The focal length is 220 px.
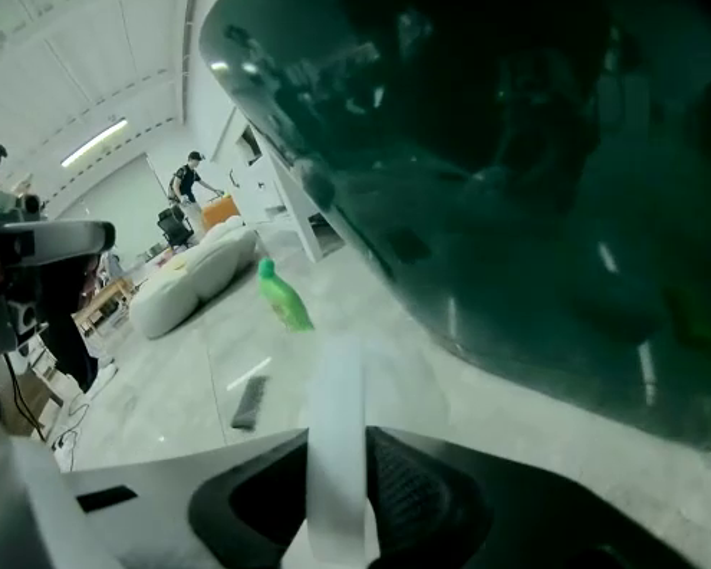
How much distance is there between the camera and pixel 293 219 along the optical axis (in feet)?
2.867

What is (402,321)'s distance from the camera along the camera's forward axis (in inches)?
18.74

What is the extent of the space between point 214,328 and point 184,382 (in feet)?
0.843

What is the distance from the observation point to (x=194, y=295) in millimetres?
872

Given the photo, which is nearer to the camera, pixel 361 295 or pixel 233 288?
pixel 361 295

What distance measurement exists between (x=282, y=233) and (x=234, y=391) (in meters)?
1.504

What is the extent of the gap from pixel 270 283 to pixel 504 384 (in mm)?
450

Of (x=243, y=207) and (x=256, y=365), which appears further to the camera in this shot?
(x=243, y=207)

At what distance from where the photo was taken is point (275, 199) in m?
0.898

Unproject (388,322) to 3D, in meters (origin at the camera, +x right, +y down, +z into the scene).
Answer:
(0.076, 0.087, 0.488)

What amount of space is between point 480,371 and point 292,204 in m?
0.841

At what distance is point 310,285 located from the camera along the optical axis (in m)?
0.769

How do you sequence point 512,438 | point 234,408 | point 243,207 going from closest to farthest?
point 512,438, point 234,408, point 243,207

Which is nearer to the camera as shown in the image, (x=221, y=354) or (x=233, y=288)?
(x=221, y=354)

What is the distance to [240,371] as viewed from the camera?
476 mm

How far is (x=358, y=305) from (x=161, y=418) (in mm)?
641

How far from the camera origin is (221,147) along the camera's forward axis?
99.9cm

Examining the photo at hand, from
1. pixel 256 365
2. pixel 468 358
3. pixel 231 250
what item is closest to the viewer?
pixel 468 358

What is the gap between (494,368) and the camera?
28.8 centimetres

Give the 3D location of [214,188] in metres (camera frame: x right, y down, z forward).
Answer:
(-2.576, -1.847, 3.496)

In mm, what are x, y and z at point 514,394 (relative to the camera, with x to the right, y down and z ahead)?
(245, 159, 260)

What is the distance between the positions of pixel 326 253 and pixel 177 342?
77.2 cm

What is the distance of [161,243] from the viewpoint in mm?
3512
